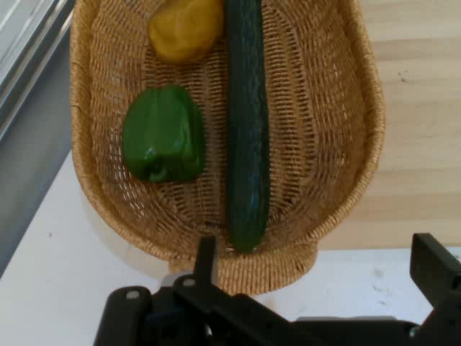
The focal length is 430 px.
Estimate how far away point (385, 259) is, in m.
0.391
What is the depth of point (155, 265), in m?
0.415
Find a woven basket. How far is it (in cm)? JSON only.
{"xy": [346, 130], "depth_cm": 40.7}
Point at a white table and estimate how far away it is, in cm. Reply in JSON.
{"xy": [65, 274], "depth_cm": 42.2}
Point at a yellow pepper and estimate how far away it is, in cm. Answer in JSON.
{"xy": [185, 29], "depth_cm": 41.2}
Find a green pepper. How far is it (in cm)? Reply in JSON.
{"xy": [163, 134], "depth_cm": 37.8}
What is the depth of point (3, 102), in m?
0.535
